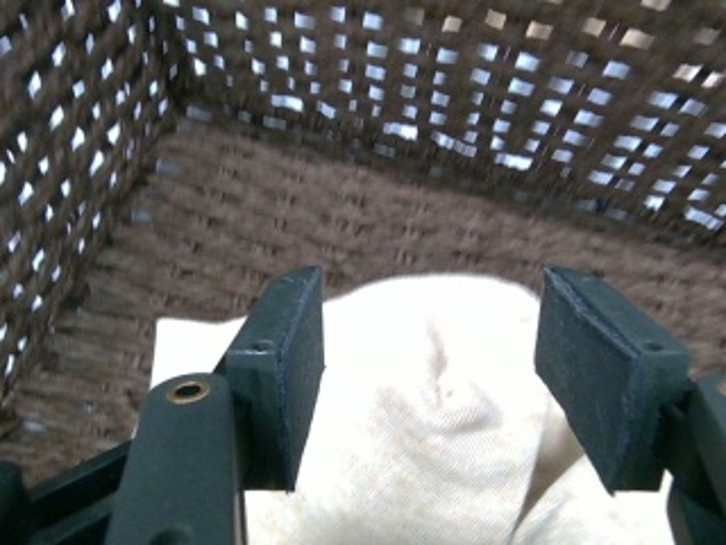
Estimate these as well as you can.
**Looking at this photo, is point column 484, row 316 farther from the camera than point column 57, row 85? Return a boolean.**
false

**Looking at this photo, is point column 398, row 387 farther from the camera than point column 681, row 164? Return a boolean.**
false

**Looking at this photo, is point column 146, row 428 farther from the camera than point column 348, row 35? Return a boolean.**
false

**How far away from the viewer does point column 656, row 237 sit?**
7.5 inches

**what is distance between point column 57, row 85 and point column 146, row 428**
5.0 inches

